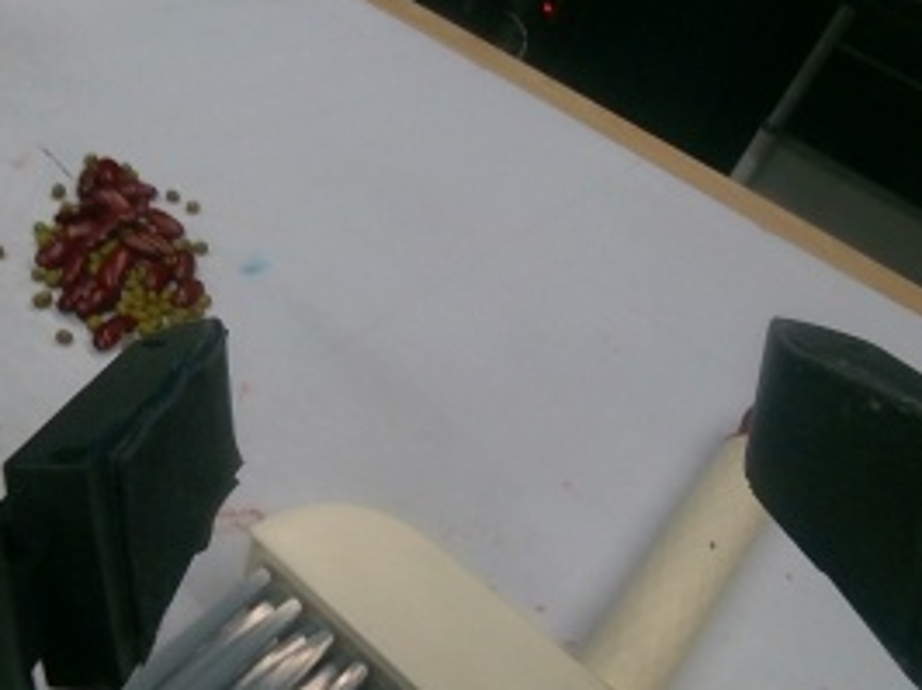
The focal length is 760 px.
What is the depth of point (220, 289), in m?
0.254
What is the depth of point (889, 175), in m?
1.531
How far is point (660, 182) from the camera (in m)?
0.430
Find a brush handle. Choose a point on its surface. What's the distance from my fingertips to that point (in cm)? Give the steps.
Where the fingertips would meet: at (491, 386), depth ≈ 11.2 cm
Brush handle: at (639, 643), depth ≈ 19.8 cm
Forward = object depth - fingertip depth = 19.8 - 11.2 = 8.6 cm
Right of the fingertips ≈ 4.6 cm
Down from the fingertips ≈ 7.3 cm
Total distance = √(forward² + right² + down²) = √(8.6² + 4.6² + 7.3²) = 12.2 cm
